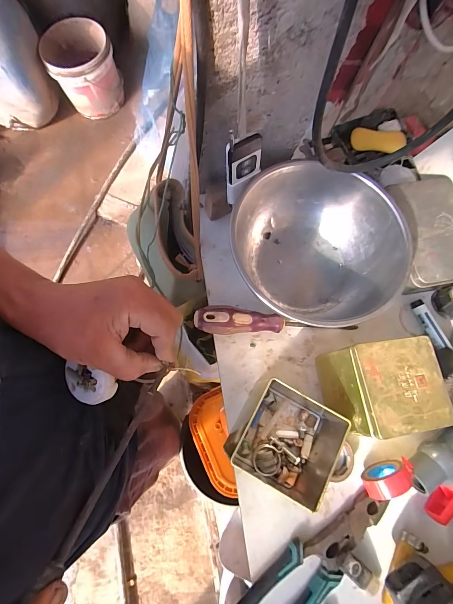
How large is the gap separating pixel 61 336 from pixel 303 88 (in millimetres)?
317

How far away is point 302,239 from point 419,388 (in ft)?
0.749

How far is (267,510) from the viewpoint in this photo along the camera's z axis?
12.87 inches

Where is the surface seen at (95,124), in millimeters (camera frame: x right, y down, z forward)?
(-689, -930, 1628)

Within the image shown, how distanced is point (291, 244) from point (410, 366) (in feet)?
0.685

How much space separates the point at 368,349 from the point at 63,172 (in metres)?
1.832

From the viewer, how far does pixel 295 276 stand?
1.362ft

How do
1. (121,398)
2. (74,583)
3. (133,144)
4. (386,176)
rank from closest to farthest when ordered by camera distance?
(121,398)
(386,176)
(74,583)
(133,144)

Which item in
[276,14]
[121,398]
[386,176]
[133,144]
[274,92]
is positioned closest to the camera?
[276,14]

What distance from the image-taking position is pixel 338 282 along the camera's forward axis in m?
0.410

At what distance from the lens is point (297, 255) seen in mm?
423

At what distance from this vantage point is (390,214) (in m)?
0.362

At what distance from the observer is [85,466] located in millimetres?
277

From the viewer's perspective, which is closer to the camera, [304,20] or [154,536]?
[304,20]

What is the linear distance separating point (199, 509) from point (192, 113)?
130.6cm

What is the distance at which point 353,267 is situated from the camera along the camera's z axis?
41.1cm

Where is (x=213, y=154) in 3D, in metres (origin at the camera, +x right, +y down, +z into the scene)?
(-0.015, -0.177, 0.372)

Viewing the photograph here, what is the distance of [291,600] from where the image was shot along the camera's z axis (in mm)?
301

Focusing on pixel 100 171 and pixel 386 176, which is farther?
pixel 100 171

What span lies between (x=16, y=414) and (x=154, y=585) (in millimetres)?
1294

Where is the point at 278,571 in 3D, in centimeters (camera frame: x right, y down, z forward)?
(5.0, 26.1, 30.0)

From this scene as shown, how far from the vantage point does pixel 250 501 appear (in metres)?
0.329
